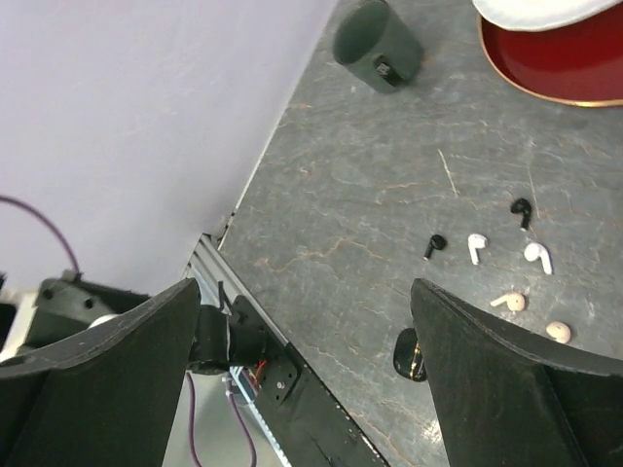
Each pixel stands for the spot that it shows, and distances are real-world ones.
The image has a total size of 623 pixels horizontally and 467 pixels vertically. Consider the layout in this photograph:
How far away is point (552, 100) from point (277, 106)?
531 mm

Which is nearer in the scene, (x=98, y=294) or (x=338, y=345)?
(x=98, y=294)

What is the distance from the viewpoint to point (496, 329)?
0.307ft

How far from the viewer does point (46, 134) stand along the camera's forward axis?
583mm

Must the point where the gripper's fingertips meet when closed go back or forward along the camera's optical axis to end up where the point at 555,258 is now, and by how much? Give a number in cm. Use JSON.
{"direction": "forward", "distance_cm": 19.9}

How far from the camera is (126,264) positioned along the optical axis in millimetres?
755

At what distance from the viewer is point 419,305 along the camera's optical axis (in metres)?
0.138

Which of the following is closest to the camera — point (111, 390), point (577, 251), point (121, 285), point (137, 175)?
point (111, 390)

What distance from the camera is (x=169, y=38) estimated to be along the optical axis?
2.026 feet

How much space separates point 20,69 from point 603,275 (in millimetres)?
741

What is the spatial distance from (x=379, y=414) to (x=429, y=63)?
445 mm

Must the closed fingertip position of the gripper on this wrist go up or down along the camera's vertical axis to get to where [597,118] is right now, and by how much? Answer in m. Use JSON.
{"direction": "up", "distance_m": 0.129}

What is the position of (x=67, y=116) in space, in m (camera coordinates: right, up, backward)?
(-0.378, 0.184, -0.588)

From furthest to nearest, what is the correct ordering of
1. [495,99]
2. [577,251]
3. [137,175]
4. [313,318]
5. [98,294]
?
[137,175] > [313,318] > [495,99] > [577,251] > [98,294]

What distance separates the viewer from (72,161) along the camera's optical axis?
0.619 metres

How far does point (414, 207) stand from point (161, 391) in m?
0.403

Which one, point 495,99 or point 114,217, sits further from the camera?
point 114,217

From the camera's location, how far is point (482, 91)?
1.432ft

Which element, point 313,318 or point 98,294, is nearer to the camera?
point 98,294

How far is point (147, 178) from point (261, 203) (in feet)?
0.715

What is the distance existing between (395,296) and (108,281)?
58.2 centimetres

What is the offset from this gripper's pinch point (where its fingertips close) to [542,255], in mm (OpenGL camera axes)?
(219, 1, -202)

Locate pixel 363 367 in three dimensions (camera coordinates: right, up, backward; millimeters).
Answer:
(66, -164, -467)

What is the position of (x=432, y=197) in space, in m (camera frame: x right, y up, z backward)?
(0.146, 0.044, -0.453)

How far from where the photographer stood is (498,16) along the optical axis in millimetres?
394

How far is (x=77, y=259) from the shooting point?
0.696 meters

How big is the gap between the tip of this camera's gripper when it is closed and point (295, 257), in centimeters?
45.0
